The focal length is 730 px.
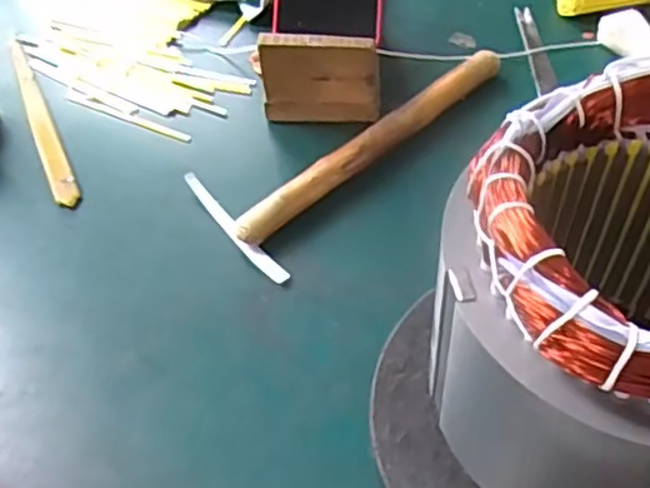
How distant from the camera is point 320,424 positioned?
384 mm

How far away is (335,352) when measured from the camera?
41.3 cm

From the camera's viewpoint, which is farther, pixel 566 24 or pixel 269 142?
pixel 566 24

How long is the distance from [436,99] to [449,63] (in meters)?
0.053

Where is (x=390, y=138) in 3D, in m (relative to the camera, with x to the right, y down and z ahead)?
(0.045, -0.073, 0.500)

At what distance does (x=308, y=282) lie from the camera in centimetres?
44.5

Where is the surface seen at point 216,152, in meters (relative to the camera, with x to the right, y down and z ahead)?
(-0.076, -0.065, 0.516)

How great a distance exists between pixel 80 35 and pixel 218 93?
0.468 ft

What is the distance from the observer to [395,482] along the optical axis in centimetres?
35.2

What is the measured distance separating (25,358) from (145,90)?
23.6cm

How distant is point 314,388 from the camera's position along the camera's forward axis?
1.303ft

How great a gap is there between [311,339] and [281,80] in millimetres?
195

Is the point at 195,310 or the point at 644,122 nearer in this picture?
the point at 644,122

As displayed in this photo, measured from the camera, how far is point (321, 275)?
449 millimetres

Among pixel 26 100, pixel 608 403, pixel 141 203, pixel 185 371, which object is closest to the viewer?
pixel 608 403

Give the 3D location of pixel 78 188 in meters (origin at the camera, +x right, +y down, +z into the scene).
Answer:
(-0.168, -0.038, 0.503)

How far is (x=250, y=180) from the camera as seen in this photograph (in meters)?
0.498

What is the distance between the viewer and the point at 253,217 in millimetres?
466

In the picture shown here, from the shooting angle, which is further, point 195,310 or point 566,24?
point 566,24

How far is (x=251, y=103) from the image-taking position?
0.555 metres

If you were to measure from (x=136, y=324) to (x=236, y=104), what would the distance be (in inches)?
7.96

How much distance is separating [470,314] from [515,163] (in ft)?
0.184

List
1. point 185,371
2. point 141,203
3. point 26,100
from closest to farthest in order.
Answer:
point 185,371, point 141,203, point 26,100
